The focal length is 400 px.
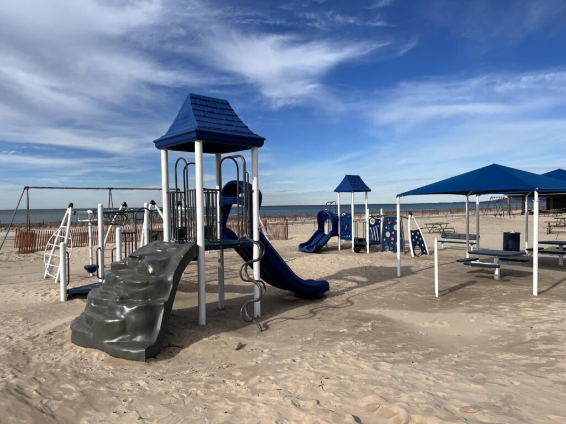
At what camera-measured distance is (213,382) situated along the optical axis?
424 centimetres

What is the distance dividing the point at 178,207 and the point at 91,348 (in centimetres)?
274

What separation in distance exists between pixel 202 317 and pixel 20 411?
3061 mm

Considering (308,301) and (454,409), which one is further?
(308,301)

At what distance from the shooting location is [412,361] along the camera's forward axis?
4637mm

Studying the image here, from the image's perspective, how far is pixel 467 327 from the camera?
19.6 ft

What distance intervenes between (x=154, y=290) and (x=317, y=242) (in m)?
11.7

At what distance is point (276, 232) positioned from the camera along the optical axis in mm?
24062

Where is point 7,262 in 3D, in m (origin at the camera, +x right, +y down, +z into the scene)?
(-9.73, 1.79, 14.04)

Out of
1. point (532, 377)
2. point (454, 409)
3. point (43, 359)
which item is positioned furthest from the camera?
point (43, 359)

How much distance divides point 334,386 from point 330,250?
1317 centimetres

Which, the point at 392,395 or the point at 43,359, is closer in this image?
the point at 392,395

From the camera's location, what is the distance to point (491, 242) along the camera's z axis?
58.7 ft

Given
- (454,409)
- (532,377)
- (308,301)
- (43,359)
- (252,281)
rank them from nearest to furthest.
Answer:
(454,409) → (532,377) → (43,359) → (252,281) → (308,301)

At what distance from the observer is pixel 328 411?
135 inches

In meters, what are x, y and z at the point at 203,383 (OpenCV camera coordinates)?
(-0.84, 1.82, 4.20)

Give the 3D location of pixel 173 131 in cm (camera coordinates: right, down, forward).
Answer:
(-183, -136, 667)

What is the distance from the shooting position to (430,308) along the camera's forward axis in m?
7.19

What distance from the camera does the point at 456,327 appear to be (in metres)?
6.04

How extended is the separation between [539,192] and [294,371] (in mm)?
8098

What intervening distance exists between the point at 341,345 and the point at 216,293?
14.5 feet

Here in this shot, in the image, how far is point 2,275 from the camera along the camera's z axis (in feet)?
37.6

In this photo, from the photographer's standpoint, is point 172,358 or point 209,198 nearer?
point 172,358
